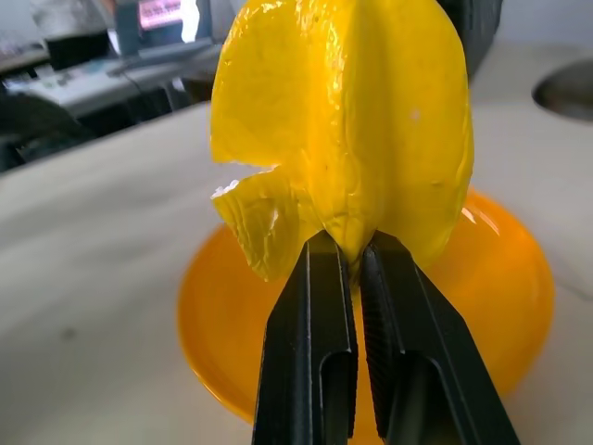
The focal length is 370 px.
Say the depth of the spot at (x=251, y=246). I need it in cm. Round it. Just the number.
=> 11
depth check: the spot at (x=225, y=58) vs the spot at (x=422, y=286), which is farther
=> spot at (x=225, y=58)
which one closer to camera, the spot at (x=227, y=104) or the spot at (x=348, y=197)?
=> spot at (x=348, y=197)
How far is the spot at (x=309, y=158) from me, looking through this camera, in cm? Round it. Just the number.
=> 10
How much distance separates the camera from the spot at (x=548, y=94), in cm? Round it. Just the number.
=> 37
